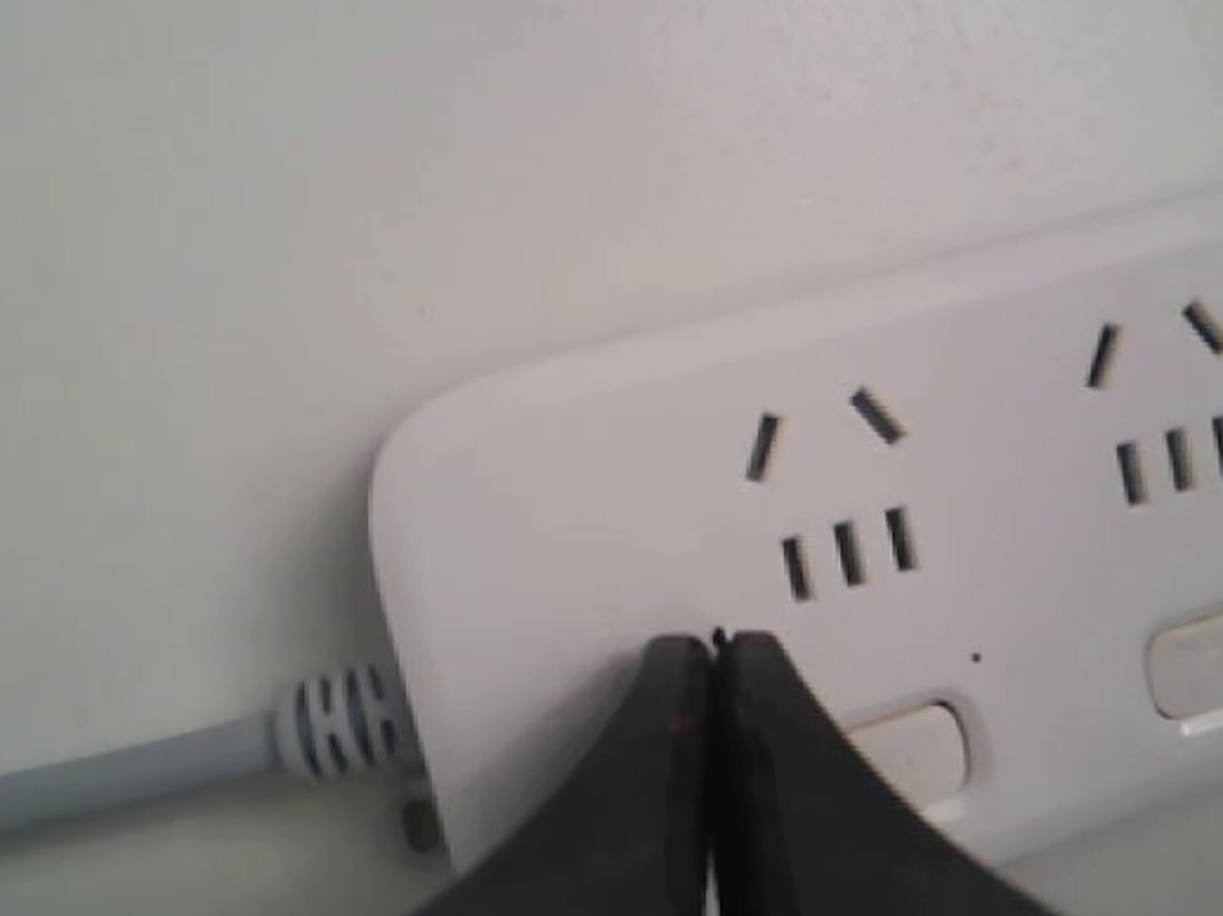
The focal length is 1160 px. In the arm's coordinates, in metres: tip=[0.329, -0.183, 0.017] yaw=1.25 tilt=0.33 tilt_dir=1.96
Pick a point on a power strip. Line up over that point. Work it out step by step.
Power strip: at (1096, 489)
Going straight down, the gripper lands at: (647, 668)
Offset right in the picture ≈ 0.049 m
Offset up in the picture ≈ 0.025 m
Picture right, in the arm's axes = (cos(yaw), sin(yaw)) = (cos(1.25), sin(1.25)) = (0.315, 0.949)
Picture up, in the arm's axes = (-sin(yaw), cos(yaw)) = (-0.949, 0.315)
Move = offset right × picture right + offset up × picture up = 0.049 × (0.315, 0.949) + 0.025 × (-0.949, 0.315) = (-0.008, 0.054) m
Target = tip + move = (0.329, -0.183) + (-0.008, 0.054) = (0.321, -0.129) m
Length of the move = √((-0.008)² + 0.054²) = 0.055 m
Lined up before the move (within 0.02 m)? 0.055 ≥ 0.02, so no
